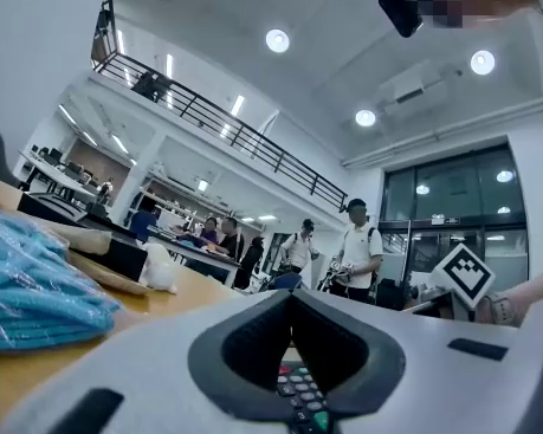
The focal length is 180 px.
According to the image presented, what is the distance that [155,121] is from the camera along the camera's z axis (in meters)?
2.84

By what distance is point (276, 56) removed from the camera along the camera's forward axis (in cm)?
305.1

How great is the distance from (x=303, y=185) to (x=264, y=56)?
3.21m

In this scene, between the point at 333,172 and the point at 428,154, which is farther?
the point at 333,172

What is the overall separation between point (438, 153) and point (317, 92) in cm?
322.6

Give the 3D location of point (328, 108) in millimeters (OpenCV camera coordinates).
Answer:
(1408, -2769, 3911)

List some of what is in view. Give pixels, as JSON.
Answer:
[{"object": "keys", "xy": [299, 397]}]

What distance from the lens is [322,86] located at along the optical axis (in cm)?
344.9

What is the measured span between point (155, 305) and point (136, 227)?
9.806ft

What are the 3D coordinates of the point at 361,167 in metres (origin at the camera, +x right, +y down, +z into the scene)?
(2.640, -1.456, 4.733)

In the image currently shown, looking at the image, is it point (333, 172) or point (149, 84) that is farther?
point (333, 172)

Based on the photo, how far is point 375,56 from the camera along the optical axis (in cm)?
240.9

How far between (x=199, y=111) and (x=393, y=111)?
4.44 meters

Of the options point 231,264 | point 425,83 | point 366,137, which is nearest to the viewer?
point 231,264

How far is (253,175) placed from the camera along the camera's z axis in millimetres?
3748

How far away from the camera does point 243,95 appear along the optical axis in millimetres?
4024

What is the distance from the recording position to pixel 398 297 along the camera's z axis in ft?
9.54

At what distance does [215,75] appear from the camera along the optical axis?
3616mm
